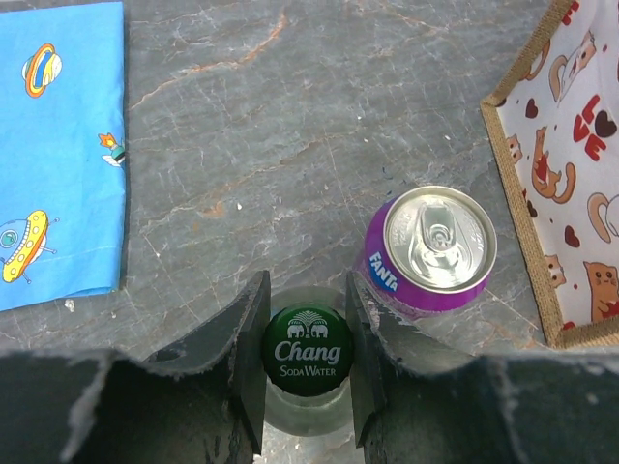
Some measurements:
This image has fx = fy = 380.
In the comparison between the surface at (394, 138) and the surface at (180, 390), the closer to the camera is the surface at (180, 390).
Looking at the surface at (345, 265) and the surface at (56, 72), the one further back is the surface at (56, 72).
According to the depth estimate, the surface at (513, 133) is 313 mm from the camera.
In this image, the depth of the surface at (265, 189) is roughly 310 mm.
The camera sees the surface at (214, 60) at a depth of 357 mm.
